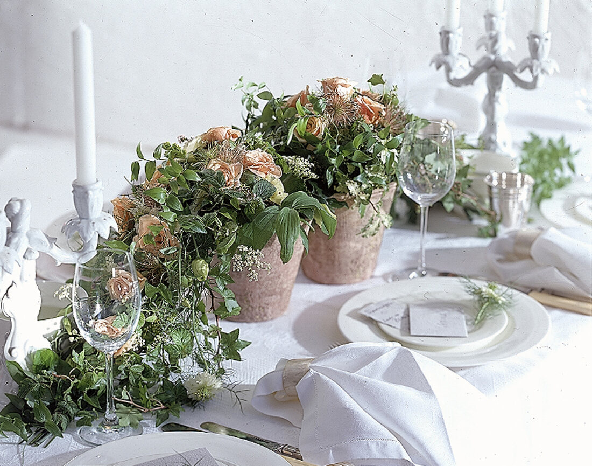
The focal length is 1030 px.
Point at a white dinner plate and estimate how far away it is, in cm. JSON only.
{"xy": [451, 289], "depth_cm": 152.2}
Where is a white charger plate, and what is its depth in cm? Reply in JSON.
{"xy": [178, 444], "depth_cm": 111.2}
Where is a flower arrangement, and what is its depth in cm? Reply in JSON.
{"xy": [335, 137], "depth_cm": 144.2}
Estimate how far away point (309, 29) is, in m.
1.73
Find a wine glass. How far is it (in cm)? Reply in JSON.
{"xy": [106, 324], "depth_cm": 111.6}
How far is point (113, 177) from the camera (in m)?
1.70
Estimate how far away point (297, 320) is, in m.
1.48
